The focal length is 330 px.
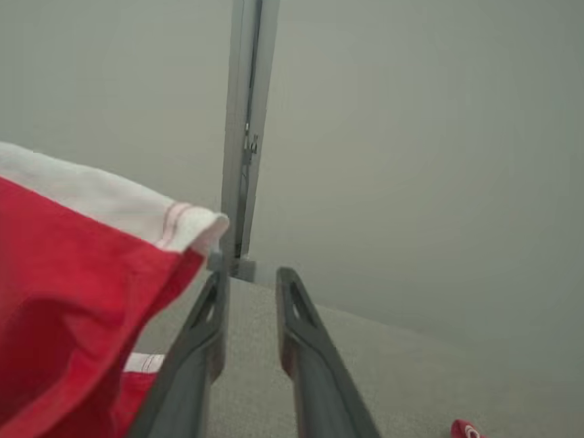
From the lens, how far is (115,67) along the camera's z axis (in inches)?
25.79

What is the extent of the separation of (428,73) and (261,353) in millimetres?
467

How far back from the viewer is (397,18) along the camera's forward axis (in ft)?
1.729

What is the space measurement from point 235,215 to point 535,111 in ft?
1.667

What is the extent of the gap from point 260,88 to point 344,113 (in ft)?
0.515

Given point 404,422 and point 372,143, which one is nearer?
point 404,422

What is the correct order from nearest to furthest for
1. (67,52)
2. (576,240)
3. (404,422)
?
(404,422) < (576,240) < (67,52)

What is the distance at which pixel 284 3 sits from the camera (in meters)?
0.565

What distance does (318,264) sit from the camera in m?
0.670

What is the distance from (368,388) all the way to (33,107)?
903 mm

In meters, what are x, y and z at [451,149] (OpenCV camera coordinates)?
(0.242, -0.105, 0.553)

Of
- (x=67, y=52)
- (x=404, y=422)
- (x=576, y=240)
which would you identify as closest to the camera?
(x=404, y=422)

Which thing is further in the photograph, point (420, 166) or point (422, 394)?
point (420, 166)

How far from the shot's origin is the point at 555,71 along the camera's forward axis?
48.7cm

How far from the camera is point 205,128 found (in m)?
0.647

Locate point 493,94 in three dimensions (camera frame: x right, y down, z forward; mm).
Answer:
(282, -173, 517)

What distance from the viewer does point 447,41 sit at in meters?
0.517

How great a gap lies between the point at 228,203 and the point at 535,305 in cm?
56.4

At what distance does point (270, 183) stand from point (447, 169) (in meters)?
0.301

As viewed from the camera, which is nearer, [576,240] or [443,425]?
[443,425]

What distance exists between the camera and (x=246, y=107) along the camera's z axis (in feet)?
2.036

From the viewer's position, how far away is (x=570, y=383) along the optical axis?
578 millimetres

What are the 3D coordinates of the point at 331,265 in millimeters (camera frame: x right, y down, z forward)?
(76, 92, 660)
